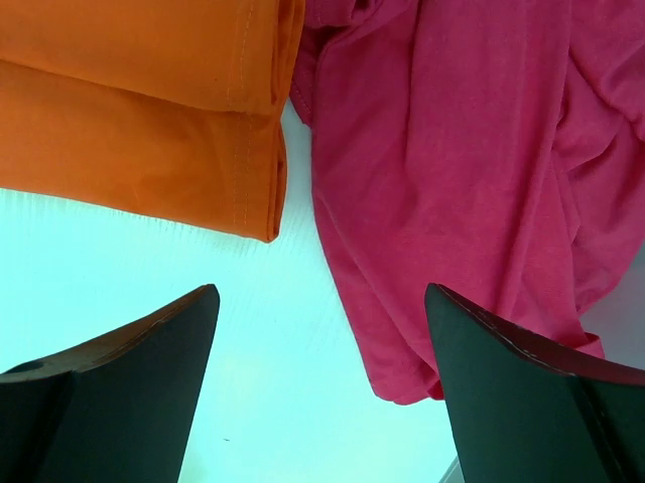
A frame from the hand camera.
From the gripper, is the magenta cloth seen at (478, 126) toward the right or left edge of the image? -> Right.
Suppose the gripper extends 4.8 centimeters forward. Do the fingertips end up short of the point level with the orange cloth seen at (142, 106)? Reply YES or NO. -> YES.
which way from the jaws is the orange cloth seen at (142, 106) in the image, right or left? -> Left.
